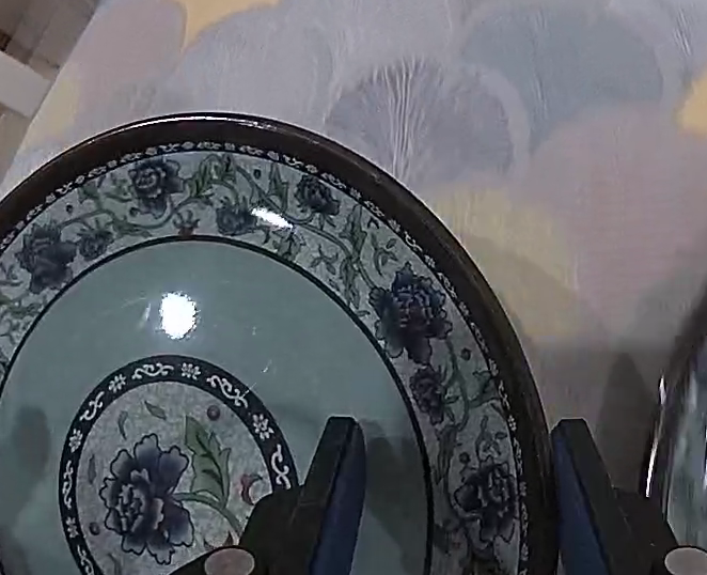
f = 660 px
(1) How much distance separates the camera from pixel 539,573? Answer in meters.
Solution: 0.102 metres
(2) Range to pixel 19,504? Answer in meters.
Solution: 0.147 metres
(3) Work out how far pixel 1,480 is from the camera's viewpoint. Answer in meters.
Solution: 0.149 metres
